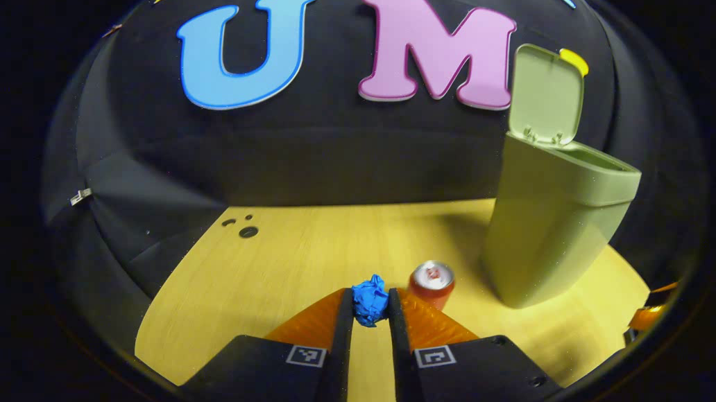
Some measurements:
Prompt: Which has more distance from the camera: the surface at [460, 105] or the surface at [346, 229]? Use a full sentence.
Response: Seen from the camera, of the surface at [346, 229] and the surface at [460, 105] the further one is the surface at [346, 229].

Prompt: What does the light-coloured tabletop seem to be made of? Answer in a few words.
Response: Wood or wood-look board

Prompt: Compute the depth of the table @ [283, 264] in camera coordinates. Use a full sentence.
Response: In this image, the depth of the table @ [283, 264] is roughly 418 mm.

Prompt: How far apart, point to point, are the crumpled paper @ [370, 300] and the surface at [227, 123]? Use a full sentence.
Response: The distance from the crumpled paper @ [370, 300] to the surface at [227, 123] is 492 mm.

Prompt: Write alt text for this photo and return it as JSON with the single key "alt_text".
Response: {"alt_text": "A gripper holds a crumpled blue item above a table with a red drink can and an open green bin, in front of a black backdrop with large letters."}

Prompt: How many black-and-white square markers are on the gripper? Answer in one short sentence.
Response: There are two square markers on the gripper.

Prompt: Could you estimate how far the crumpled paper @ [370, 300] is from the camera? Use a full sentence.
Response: From the lens, the crumpled paper @ [370, 300] is about 126 mm away.

